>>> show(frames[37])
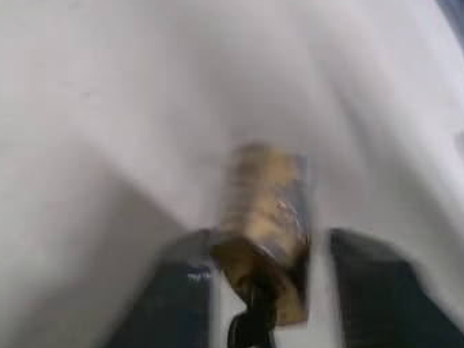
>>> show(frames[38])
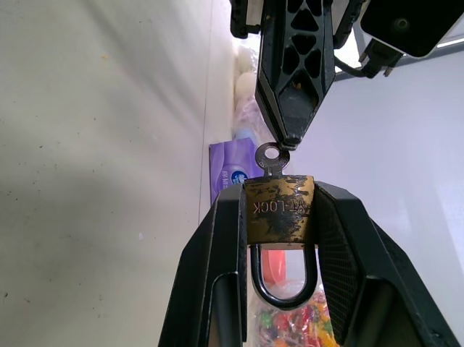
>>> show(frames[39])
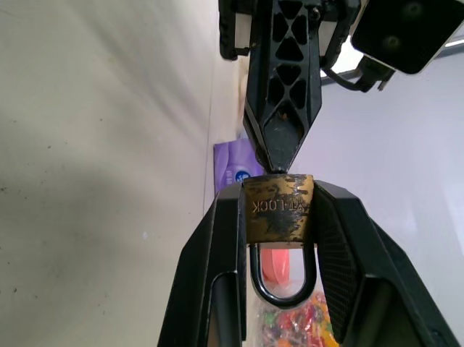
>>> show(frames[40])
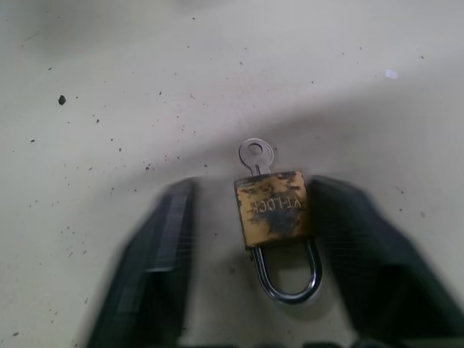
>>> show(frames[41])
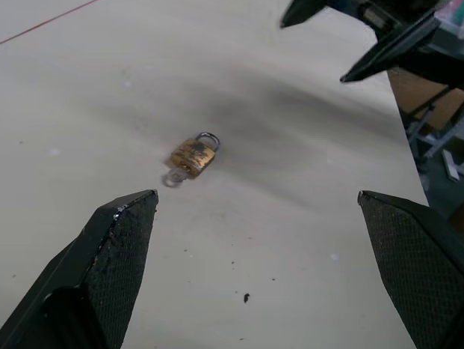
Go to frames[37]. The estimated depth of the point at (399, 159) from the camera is 23 cm.
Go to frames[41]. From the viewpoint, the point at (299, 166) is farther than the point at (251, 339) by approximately 10 cm.
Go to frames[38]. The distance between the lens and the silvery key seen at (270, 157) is 11 cm.
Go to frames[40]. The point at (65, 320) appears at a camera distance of 8 cm.
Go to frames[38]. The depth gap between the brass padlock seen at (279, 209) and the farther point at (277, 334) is 30 cm.
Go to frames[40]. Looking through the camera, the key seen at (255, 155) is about 11 cm away.
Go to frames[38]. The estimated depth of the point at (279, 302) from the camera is 9 cm.
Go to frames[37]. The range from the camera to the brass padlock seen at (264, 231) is 9 cm.
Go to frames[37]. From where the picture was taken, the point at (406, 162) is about 24 cm away.
